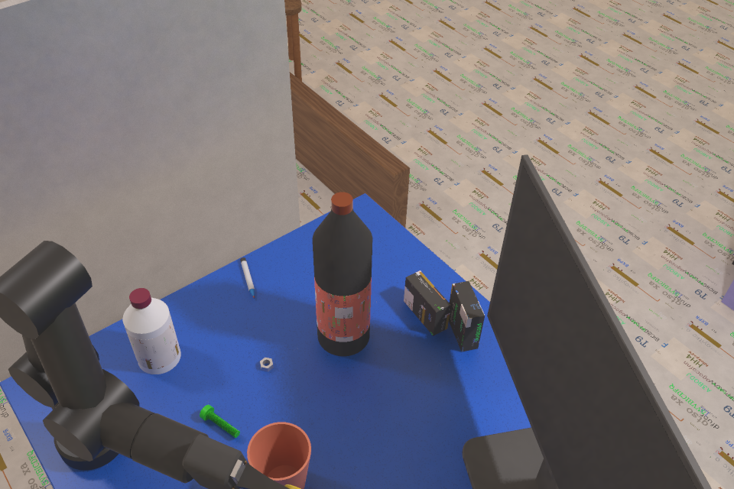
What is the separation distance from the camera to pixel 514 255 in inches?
38.81

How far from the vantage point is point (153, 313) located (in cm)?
110.5

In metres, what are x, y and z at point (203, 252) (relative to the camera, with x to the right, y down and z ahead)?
(-0.377, 0.019, 1.700)

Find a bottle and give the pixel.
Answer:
(342,279)

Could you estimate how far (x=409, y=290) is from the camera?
4.117 feet

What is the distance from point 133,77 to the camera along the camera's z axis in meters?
1.31

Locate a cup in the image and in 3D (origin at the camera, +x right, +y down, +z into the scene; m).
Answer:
(280, 453), at (-0.123, 0.299, 1.054)

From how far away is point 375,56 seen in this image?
3.33 m

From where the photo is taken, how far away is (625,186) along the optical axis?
2747 mm

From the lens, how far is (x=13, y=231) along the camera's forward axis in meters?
1.34

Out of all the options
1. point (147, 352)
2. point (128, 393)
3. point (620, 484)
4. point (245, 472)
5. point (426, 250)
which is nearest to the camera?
point (620, 484)

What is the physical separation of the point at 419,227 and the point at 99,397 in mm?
1812

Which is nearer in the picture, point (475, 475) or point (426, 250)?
point (475, 475)

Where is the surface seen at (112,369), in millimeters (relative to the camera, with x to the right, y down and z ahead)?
(-411, 201, 1187)

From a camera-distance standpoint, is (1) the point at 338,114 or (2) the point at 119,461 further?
(1) the point at 338,114

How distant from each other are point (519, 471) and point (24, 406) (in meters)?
0.76

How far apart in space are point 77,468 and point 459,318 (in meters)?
0.62

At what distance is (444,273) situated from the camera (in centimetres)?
134.0

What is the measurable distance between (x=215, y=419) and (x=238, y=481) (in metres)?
0.31
